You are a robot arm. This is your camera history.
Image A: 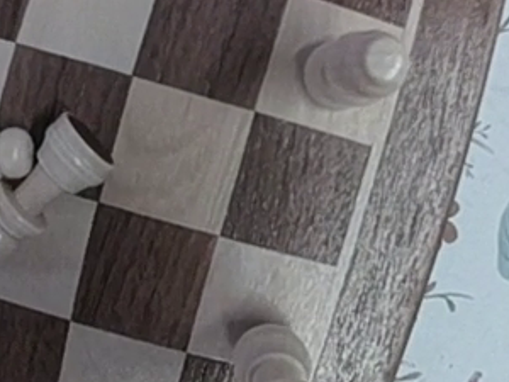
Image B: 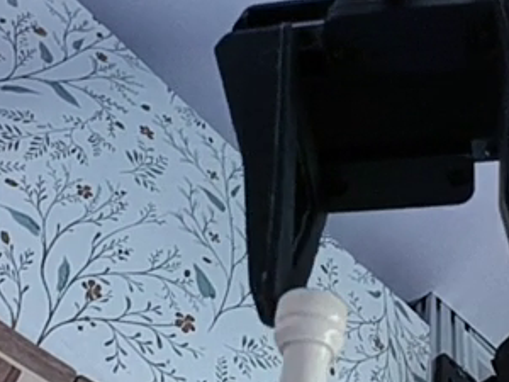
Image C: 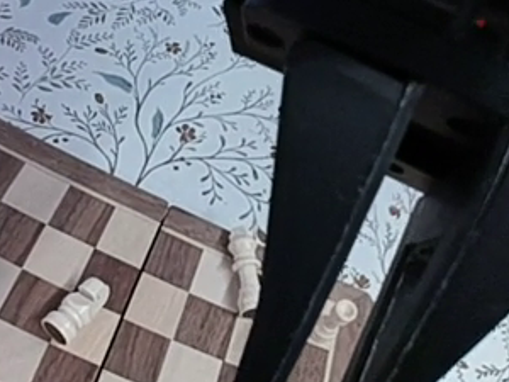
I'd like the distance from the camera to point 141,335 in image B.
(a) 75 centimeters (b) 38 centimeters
b
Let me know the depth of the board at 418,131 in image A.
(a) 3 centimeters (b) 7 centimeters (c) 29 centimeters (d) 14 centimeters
d
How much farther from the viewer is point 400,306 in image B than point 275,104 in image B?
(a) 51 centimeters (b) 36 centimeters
a
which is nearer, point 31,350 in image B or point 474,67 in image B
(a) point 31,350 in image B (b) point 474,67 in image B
b
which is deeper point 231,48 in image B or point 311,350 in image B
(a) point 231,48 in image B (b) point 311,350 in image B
a
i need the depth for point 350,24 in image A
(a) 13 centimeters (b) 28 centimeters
a
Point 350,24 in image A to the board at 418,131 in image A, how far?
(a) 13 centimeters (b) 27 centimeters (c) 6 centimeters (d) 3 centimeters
d
